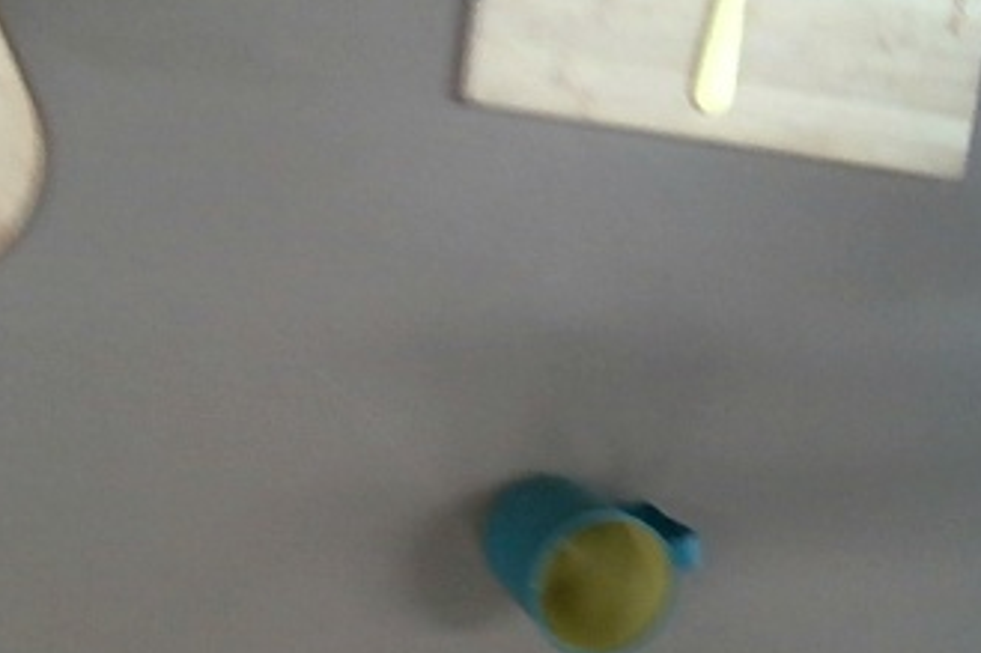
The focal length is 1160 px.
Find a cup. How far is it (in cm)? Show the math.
Position in the image: (588, 565)
Opposite edges: (494, 507), (666, 613)
Span in the image = √((666 − 494)² + (613 − 507)²) = 202 px
Physical span ≈ 11.5 cm
Depth = focal length × physical span / span in the image = 1160 × 11.5 / 202 = 66.0 cm
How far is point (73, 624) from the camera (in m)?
0.643
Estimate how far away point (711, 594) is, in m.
0.745
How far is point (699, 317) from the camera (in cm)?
71.2
